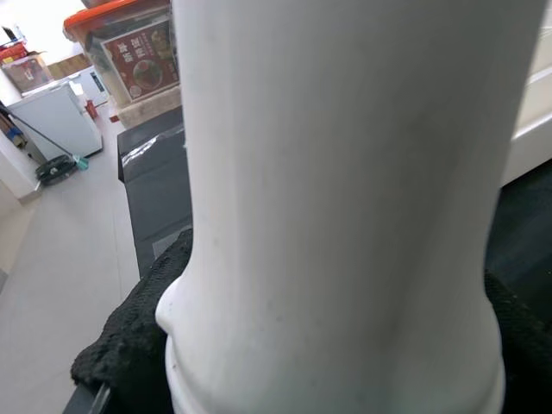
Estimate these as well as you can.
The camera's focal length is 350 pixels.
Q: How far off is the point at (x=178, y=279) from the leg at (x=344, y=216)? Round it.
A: 0.04 metres
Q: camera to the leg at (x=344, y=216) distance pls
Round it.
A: 0.05 metres
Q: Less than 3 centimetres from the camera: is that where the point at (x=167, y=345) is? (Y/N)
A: N
